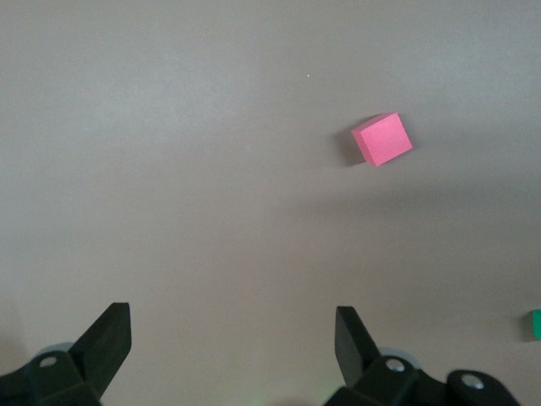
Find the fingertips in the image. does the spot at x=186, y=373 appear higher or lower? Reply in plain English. In the image, the spot at x=186, y=373 appears lower than the fingertips.
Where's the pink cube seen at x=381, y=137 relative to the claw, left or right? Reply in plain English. That's right.
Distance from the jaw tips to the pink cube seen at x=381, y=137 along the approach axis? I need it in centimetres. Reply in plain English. Around 36.2cm forward.
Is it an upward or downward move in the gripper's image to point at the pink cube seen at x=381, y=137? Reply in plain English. Up, in the camera frame.
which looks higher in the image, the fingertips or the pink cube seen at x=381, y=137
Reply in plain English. In the image, the pink cube seen at x=381, y=137 appears higher than the fingertips.
